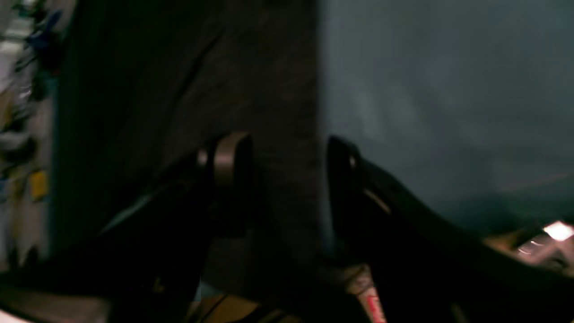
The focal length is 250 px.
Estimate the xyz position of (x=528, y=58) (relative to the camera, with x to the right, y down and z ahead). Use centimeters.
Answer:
(8.1, -3.5, 8.1)

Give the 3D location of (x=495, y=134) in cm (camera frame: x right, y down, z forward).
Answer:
(7.3, -1.0, 8.6)

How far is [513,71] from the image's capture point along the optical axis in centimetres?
8.3

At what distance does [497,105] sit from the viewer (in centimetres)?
8.6

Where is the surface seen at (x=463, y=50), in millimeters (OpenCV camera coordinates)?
(67, -42, 93)

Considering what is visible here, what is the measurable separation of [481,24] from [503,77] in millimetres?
22

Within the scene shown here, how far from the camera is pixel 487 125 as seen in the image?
0.09 m

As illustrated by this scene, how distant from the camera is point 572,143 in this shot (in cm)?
7.4

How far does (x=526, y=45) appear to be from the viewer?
0.08m

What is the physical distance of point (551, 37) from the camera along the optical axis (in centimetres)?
7.8

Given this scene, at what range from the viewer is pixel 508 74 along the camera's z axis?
3.31 inches

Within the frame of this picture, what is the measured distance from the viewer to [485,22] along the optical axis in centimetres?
8.9

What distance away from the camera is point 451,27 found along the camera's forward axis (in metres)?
0.10
